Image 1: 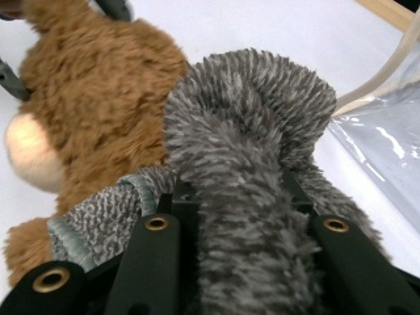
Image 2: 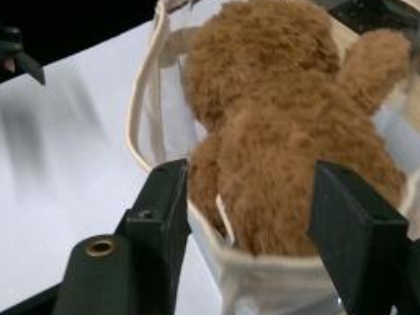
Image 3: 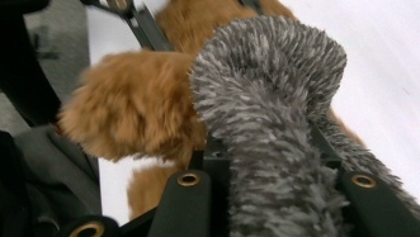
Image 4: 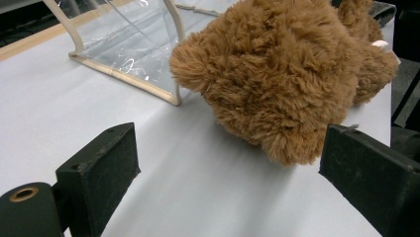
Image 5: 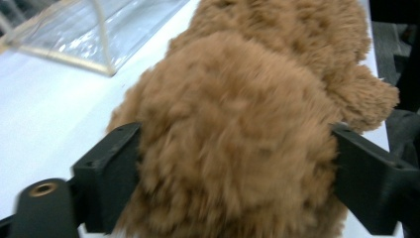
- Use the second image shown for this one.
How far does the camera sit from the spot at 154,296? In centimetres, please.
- 7.4 cm
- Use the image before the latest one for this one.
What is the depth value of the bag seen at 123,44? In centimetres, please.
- 34.8 cm
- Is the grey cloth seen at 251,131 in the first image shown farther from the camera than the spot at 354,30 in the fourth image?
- no
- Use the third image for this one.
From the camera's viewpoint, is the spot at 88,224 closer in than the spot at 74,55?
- yes
